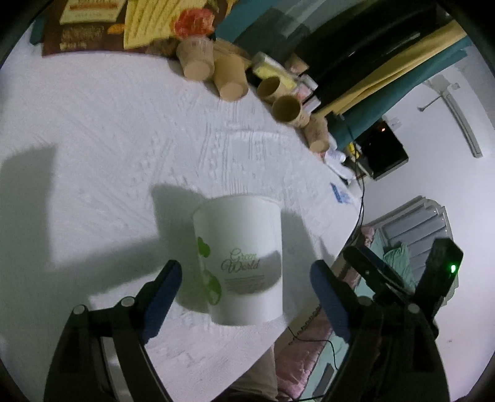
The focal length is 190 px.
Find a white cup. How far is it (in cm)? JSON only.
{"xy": [240, 260], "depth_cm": 11.1}
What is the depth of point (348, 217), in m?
0.440
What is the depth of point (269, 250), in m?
0.118
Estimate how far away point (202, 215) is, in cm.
12.2
